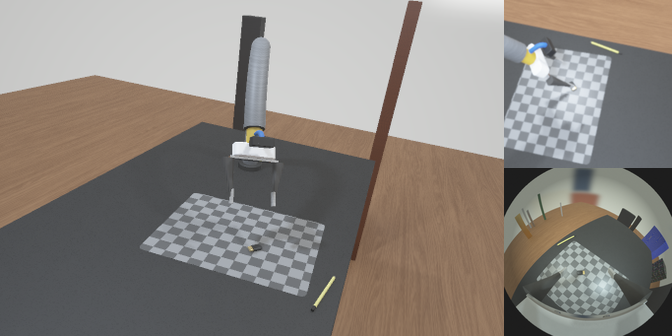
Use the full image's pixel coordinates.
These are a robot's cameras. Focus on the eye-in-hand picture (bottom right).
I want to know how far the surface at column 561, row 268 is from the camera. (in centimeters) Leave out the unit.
24.8

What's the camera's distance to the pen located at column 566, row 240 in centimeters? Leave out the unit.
32.8

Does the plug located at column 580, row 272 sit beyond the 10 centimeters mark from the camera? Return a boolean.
true

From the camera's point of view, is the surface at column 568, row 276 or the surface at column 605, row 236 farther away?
surface at column 605, row 236

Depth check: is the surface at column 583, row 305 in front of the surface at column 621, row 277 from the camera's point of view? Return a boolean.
false

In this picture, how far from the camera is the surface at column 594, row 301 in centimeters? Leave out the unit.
18.9

